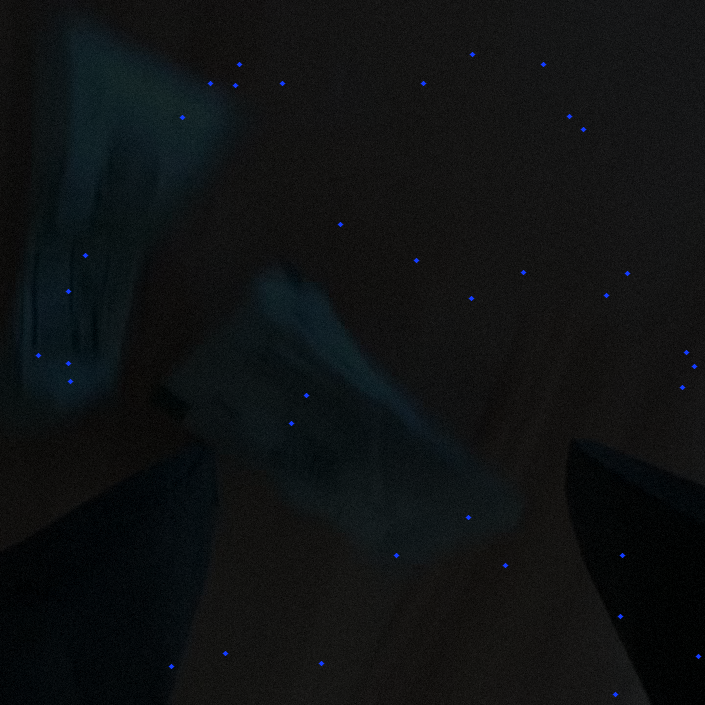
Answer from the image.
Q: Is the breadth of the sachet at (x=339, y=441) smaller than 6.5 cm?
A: yes
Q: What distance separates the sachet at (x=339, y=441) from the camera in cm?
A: 10.6 cm
